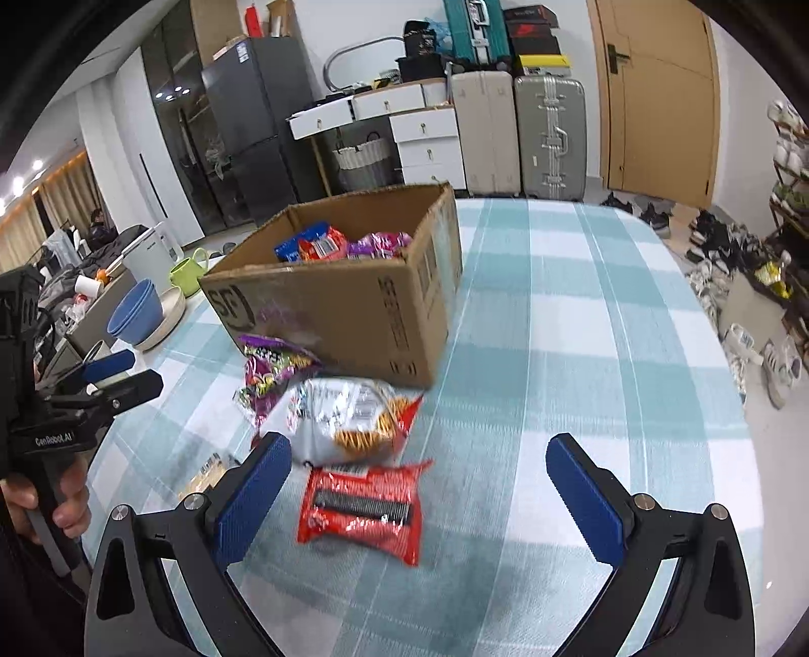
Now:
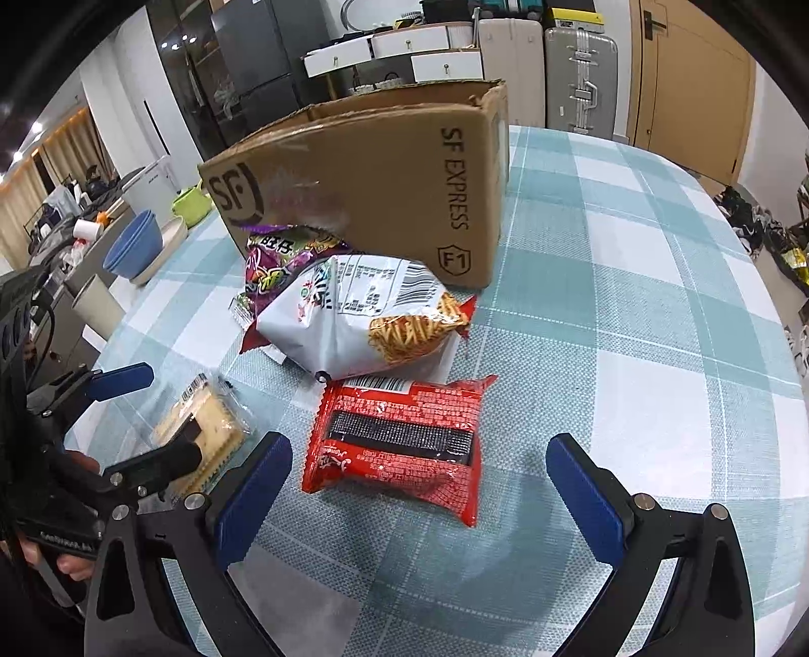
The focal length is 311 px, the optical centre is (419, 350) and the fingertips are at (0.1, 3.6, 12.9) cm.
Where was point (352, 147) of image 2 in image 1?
[317, 288]
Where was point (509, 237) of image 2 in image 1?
[457, 333]
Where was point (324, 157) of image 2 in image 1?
[296, 292]
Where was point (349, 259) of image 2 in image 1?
[319, 383]
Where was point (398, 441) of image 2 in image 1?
[359, 509]
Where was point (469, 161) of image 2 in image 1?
[401, 303]
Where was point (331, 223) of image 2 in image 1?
[308, 339]
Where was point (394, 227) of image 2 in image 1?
[354, 346]
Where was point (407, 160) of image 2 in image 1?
[357, 301]
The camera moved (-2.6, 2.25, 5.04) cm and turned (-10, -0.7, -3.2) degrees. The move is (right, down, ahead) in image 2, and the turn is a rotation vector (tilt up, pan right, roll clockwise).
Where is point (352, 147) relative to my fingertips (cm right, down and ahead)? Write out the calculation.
Match in image 1: (317, 288)
Lens distortion: too large to triangulate
Estimated depth ~ 11.8 cm
Right of the camera ~ -3.1 cm
Down from the camera ~ -9.3 cm
From the fingertips = (right, down, depth) - fingertips = (-3.1, -9.3, 11.8) - (0.1, 3.6, 12.9) = (-3.2, -12.9, -1.1) cm
Is that point where the fingertips would close? no
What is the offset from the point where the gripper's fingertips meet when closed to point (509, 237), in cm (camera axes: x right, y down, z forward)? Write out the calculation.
Match in image 1: (457, 333)
Lens distortion: too large to triangulate
Estimated depth ~ 20.2 cm
Right of the camera ~ 6.3 cm
Down from the camera ~ -7.9 cm
From the fingertips = (right, down, depth) - fingertips = (6.3, -7.9, 20.2) - (0.1, 3.6, 12.9) = (6.2, -11.5, 7.3) cm
Is that point where the fingertips would close? no
